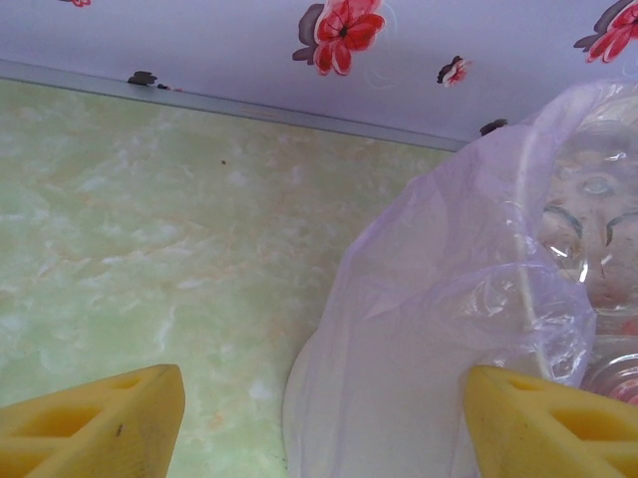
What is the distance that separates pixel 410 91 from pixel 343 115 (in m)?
0.092

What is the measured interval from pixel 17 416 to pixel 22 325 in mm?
309

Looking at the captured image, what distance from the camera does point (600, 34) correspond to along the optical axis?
0.452 metres

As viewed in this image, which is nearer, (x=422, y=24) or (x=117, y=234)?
(x=117, y=234)

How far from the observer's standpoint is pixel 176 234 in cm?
38.1

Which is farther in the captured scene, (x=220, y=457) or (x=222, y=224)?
(x=222, y=224)

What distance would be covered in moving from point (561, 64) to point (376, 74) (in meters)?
0.236

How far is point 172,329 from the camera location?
34.6 centimetres

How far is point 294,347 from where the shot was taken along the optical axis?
1.235ft

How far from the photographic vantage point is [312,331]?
1.274 ft

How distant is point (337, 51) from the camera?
44.1 centimetres

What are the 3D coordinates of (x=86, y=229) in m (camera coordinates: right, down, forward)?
(-0.212, -0.008, 0.354)

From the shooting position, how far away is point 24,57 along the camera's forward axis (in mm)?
408

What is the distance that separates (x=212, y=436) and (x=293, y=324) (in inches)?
4.71

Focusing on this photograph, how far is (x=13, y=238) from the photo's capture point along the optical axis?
33.1 centimetres

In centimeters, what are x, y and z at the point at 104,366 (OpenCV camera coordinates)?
(-17.5, 10.5, 31.6)

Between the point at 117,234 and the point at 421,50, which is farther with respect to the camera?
the point at 421,50

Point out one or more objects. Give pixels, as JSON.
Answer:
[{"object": "bin", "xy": [409, 319]}]
